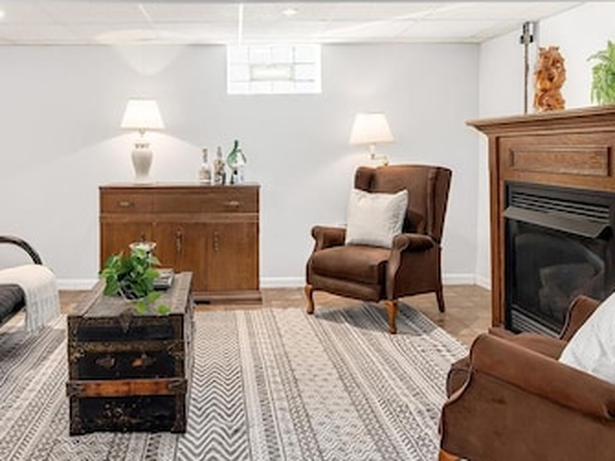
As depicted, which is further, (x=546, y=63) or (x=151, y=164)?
(x=151, y=164)

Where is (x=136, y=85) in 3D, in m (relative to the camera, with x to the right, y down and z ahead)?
(-1.56, -1.32, 5.63)

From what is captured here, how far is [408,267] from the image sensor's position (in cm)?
469

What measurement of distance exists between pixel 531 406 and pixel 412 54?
442cm

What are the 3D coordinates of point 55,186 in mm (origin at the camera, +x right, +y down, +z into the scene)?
(-2309, -401, 5656)

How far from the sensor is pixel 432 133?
6.04m

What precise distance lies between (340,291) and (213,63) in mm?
2431

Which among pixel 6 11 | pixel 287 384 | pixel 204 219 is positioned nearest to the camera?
pixel 287 384

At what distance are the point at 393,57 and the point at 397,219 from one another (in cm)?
177

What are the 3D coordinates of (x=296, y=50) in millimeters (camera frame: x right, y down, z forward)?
(-109, -1675, 5886)

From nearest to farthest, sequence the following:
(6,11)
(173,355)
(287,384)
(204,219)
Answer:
(173,355) < (287,384) < (6,11) < (204,219)

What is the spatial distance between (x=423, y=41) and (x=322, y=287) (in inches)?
99.5

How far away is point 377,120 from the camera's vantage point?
5614mm

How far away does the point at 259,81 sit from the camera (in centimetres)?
586

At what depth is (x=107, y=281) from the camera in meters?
3.06

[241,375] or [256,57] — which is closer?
[241,375]

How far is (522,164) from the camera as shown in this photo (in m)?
4.12

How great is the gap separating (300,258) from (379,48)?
2.06 meters

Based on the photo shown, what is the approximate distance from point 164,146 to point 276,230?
1.30 m

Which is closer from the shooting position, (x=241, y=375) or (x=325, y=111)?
(x=241, y=375)

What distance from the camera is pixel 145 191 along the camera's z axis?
16.8 feet

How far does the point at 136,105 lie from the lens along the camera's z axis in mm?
5359

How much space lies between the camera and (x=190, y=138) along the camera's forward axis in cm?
577
